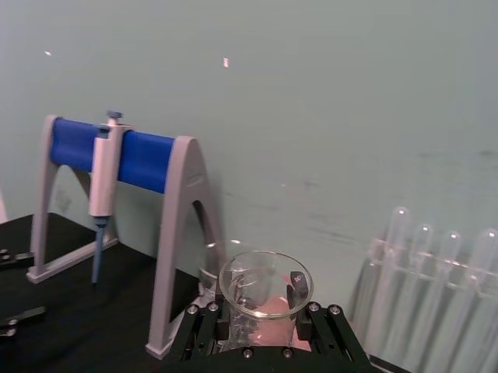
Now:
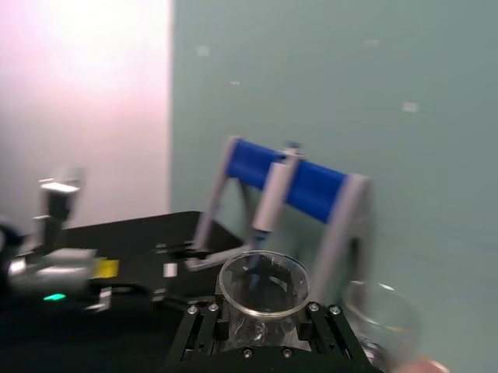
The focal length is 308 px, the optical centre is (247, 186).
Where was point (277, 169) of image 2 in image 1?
[100, 145]
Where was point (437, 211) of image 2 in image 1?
[266, 161]
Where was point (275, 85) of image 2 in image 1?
[93, 52]
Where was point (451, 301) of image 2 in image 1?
[290, 240]
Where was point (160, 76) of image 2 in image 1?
out of view
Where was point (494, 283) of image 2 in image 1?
[316, 214]
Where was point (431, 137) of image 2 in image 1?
[248, 90]
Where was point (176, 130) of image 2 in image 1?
out of view
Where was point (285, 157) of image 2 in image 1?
[109, 130]
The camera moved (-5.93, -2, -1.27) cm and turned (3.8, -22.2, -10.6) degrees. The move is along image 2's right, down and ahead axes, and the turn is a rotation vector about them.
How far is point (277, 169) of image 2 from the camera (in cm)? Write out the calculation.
In image 1: (100, 145)
Lens distortion: small
Without the rotation = (100, 145) rotated by (-3.8, 22.2, 10.6) degrees = (236, 155)
Disparity in x = 236 - 277 = -41 px
Pixels from centre = 236 - 247 = -11 px
Depth = (focal length × move right - pixels from centre × move ahead) / disparity = (308 × (-5.93) - (-11) × (-1.27)) / (-41) = (-1826.44 - 13.97) / (-41) = -1840.41 / (-41) = 44.9 cm
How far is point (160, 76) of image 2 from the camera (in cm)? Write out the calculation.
In image 1: out of view, so can't triangulate
Depth by eye ≈ 102.5 cm
